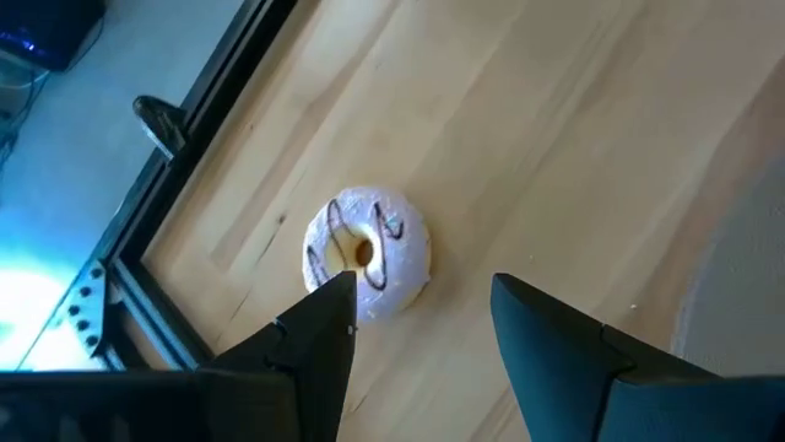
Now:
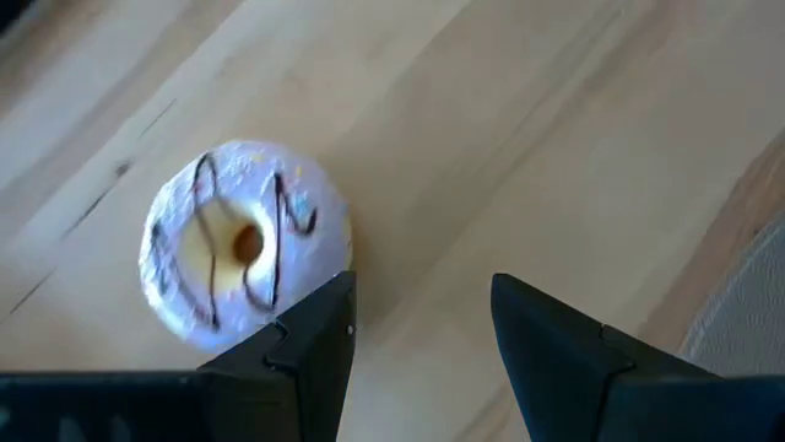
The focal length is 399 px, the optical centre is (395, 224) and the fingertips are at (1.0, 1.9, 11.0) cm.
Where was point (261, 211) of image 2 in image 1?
[370, 229]
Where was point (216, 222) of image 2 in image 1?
[344, 240]
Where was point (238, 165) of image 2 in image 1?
[352, 202]
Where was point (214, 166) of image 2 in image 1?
[337, 206]
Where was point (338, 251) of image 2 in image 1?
[420, 246]
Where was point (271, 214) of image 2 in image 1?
[376, 229]
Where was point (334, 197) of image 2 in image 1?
[414, 212]
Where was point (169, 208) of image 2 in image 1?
[315, 236]
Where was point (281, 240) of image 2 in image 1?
[384, 245]
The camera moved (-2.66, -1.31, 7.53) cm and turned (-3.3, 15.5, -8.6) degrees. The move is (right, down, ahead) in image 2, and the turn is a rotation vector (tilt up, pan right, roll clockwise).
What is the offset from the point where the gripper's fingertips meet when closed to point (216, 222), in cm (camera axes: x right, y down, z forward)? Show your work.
Same point in image 1: (344, 240)
Lens distortion: small
Without the rotation = (344, 240) rotated by (3.3, -15.5, 8.6) degrees = (228, 200)
Parallax in y = 200 - 222 = -22 px
Pixels from centre = 200 - 224 = -24 px
Depth = (focal length * move down - pixels from centre * move ahead) / parallax = (399 * (-1.31) - (-24) * 7.53) / (-22) = (-522.69 - (-180.72)) / (-22) = -341.97 / (-22) = 15.5 cm
Right of the camera = (x - centre x) * depth / focal length = (216 - 395) * 15.5 / 399 = -7.0 cm
Down from the camera = (y - centre y) * depth / focal length = (222 - 224) * 15.5 / 399 = -0.1 cm
From the fingertips = (right, down, depth) - fingertips = (-7.0, -0.1, 15.5) - (1.0, 1.9, 11.0) = (-8.0, -2.0, 4.5) cm
Between the fingers? no
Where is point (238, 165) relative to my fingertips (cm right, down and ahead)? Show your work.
Same point in image 1: (352, 202)
Lens distortion: small
Without the rotation = (352, 202) rotated by (3.3, -15.5, 8.6) degrees = (242, 161)
Parallax in x = 242 - 238 = 4 px, too small to triangulate
Estimated depth ≈ 15.4 cm
Right of the camera = (x - centre x) * depth / focal length = (238 - 395) * 15.4 / 399 = -6.1 cm
Down from the camera = (y - centre y) * depth / focal length = (165 - 224) * 15.4 / 399 = -2.3 cm
From the fingertips = (right, down, depth) - fingertips = (-6.1, -2.3, 15.4) - (1.0, 1.9, 11.0) = (-7.1, -4.2, 4.4) cm
Between the fingers? no
